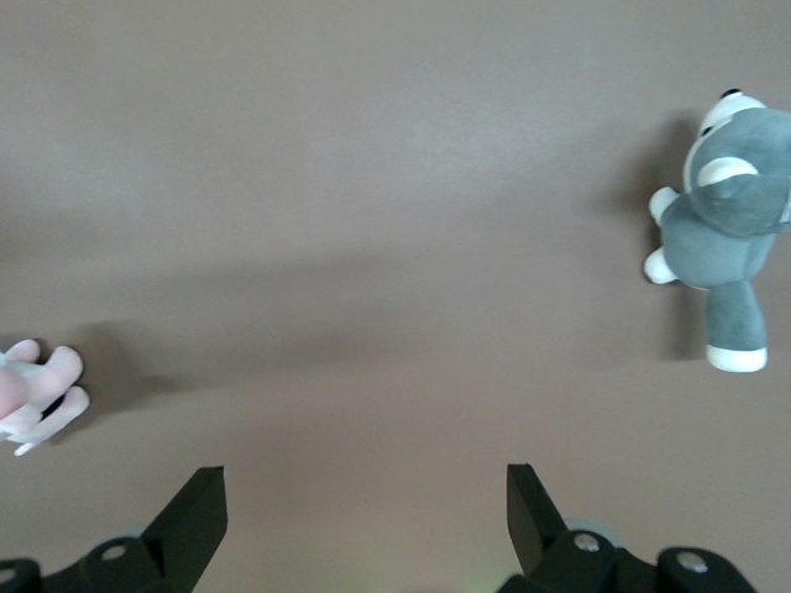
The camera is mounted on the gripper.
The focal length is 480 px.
Point to the husky plush, then give the depth in centimetres.

<727, 216>, 43.4 cm

